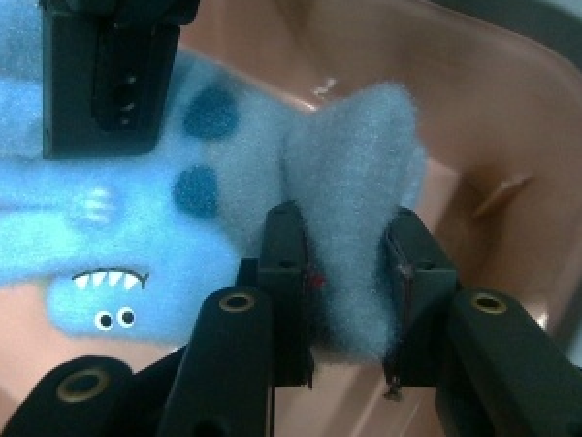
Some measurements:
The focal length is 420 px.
Prompt: distance camera the surface at (563, 158)
Report lengths in millimetres. Digits only.
Response: 103

Prompt: Report the depth value at the blue plush toy at (109, 232). Report lengths in millimetres. Digits only.
Response: 108

Prompt: Say the depth of the surface at (571, 72). Report lengths in millimetres. Digits only.
Response: 90

Prompt: What distance is the surface at (30, 179) from the camera at? Report lengths in millimetres. Digits only.
Response: 105

